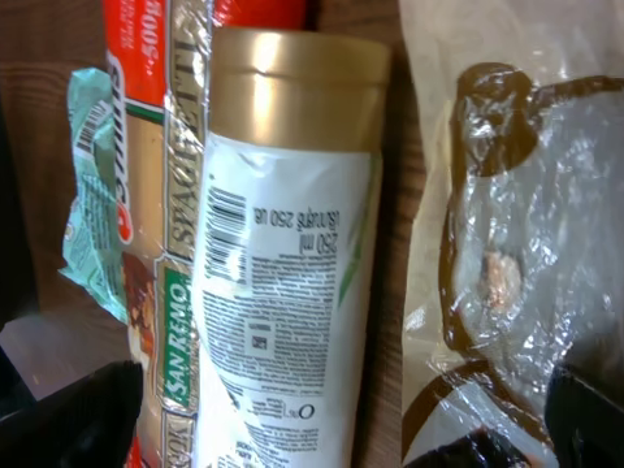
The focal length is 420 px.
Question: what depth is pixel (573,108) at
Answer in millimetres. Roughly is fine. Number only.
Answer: 92

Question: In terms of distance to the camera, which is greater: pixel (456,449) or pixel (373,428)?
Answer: pixel (373,428)

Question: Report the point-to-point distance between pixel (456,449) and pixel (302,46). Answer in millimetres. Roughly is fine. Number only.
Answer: 125

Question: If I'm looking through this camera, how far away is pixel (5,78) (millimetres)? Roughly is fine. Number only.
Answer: 399

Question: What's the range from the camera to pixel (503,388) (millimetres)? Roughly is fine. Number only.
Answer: 114

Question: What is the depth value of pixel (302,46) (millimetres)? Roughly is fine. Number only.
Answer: 96

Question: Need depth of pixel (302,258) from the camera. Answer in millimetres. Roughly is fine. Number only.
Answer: 113

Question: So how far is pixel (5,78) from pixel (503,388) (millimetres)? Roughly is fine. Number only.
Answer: 473

